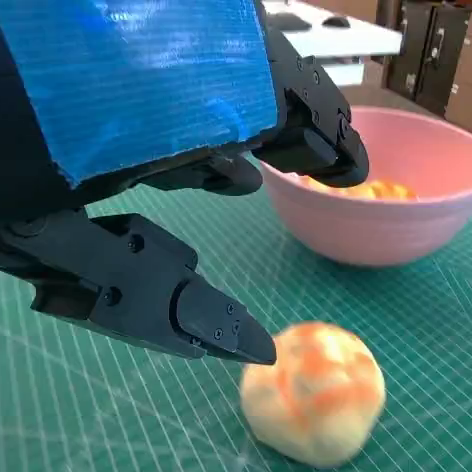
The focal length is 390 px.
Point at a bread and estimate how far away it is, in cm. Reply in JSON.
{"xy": [313, 405], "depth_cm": 18.9}
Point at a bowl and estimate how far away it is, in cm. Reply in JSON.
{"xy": [420, 152], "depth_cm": 36.7}
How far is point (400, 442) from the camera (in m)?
0.219
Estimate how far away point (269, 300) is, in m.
0.308
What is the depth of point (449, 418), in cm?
23.3
